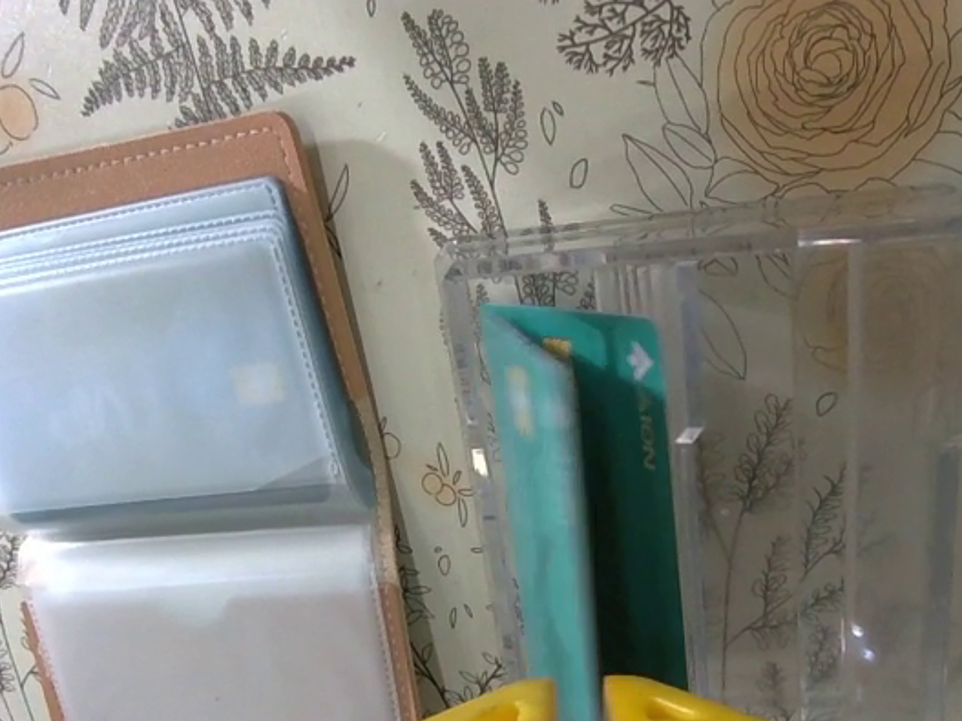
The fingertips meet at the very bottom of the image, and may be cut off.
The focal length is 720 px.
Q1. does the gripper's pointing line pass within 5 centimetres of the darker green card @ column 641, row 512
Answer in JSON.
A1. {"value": true}

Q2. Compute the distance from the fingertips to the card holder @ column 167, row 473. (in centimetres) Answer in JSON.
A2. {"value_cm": 11.3}

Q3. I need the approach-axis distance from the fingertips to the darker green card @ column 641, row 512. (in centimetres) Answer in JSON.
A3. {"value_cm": 1.8}

